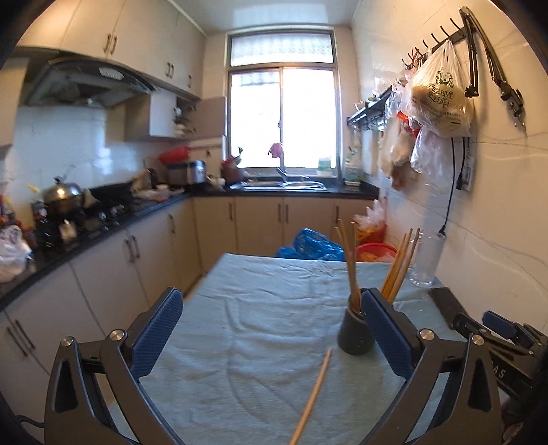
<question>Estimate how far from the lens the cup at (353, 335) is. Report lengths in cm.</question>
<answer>Around 30cm</answer>
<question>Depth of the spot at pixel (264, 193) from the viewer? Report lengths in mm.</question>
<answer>Around 1523mm</answer>
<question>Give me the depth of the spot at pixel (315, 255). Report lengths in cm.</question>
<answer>Around 96cm</answer>
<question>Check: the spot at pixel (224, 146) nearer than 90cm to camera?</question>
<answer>No</answer>
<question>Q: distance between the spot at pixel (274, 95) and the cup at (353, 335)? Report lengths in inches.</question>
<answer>Around 86in</answer>
